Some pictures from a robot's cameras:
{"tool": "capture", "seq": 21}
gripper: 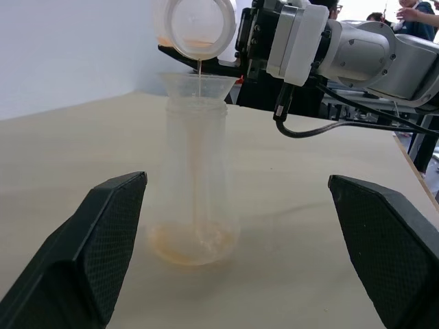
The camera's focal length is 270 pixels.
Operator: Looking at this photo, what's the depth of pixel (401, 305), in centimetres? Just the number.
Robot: 6.3
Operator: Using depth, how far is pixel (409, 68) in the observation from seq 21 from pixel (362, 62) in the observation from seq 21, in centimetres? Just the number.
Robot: 4.8
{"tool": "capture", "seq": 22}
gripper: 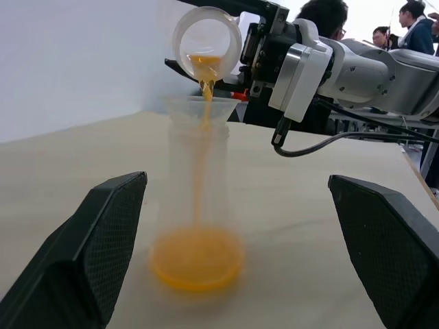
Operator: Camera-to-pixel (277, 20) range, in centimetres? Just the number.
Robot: 20.0
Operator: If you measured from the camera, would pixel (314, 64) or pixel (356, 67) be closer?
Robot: pixel (314, 64)
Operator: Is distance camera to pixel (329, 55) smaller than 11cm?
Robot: No.
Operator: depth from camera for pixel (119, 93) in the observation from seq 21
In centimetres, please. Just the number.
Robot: 81.5
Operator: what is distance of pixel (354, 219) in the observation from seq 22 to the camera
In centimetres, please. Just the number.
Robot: 8.3
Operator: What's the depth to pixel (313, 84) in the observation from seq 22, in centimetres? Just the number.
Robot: 19.4
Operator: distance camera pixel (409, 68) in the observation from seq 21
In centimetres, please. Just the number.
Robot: 24.3
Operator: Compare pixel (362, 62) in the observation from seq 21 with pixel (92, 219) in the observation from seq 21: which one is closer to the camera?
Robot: pixel (92, 219) in the observation from seq 21
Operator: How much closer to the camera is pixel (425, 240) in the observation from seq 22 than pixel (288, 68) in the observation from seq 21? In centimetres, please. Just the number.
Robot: 14.2
